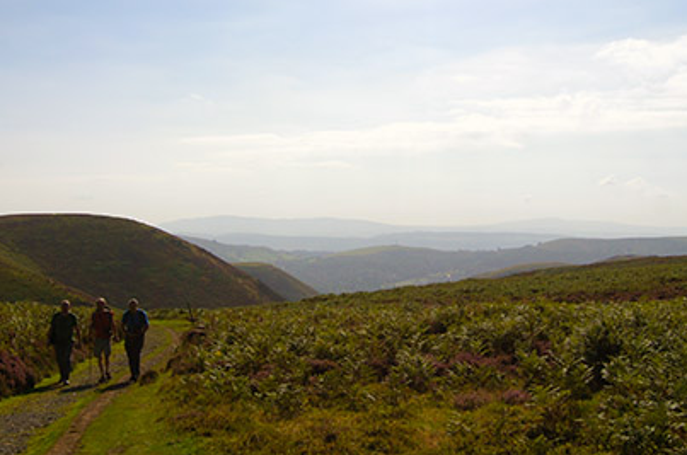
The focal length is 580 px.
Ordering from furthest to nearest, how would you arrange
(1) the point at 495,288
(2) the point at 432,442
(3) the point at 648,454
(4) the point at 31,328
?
1. (1) the point at 495,288
2. (4) the point at 31,328
3. (2) the point at 432,442
4. (3) the point at 648,454

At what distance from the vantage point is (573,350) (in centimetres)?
1811

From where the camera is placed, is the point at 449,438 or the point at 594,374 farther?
the point at 594,374

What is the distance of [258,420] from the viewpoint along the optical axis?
52.1 ft

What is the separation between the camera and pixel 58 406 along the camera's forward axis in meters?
19.3

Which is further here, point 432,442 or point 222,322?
point 222,322

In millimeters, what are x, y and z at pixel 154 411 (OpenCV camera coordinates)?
(-5848, 5587, 17926)

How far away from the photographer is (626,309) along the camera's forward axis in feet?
81.4

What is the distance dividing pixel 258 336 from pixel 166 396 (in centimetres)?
615

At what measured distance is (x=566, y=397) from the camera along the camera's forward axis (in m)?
15.1

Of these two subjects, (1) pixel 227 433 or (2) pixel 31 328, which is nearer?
(1) pixel 227 433

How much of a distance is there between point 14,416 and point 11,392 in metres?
4.13

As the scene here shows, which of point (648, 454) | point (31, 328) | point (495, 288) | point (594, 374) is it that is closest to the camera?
point (648, 454)

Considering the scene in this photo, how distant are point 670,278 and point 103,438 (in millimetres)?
51414

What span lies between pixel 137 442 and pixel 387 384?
24.8ft

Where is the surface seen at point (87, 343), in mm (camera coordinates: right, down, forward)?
(-14460, 6461, 32351)

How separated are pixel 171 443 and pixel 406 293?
52.1 meters

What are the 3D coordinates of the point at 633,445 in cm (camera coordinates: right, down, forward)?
(518, 389, 1114)

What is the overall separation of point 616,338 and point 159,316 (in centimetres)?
5155

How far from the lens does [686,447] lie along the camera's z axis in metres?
10.4

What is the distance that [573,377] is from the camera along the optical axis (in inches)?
617

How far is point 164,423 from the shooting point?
1653 cm

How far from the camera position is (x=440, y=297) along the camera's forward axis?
183 ft
